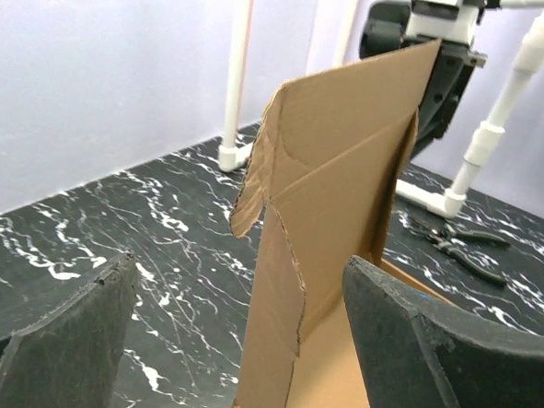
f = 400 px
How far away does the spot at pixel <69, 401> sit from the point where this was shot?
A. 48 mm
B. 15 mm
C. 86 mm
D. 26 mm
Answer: C. 86 mm
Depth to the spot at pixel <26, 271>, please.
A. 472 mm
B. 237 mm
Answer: A. 472 mm
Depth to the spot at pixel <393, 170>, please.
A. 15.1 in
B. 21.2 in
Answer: A. 15.1 in
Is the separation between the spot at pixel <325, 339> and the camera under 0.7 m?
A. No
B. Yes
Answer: B. Yes
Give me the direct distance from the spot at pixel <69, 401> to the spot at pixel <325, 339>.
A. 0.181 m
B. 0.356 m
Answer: B. 0.356 m
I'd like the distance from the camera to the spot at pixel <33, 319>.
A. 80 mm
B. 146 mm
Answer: A. 80 mm
